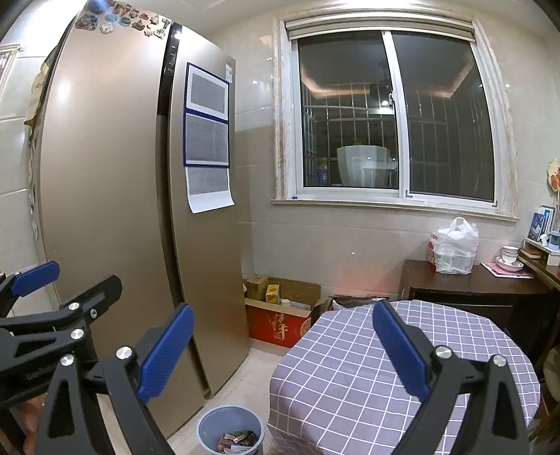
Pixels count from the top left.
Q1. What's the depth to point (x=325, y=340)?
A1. Point (x=325, y=340) lies at roughly 0.460 m from the camera.

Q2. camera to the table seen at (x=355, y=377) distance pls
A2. Looking through the camera, the table seen at (x=355, y=377) is about 0.338 m away.

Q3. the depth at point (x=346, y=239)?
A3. The range from the camera to point (x=346, y=239) is 1.317 m.

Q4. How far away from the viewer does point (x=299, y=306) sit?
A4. Point (x=299, y=306) lies at roughly 1.475 m from the camera.

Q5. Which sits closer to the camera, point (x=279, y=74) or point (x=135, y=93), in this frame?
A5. Between point (x=279, y=74) and point (x=135, y=93), the one more in the foreground is point (x=135, y=93).

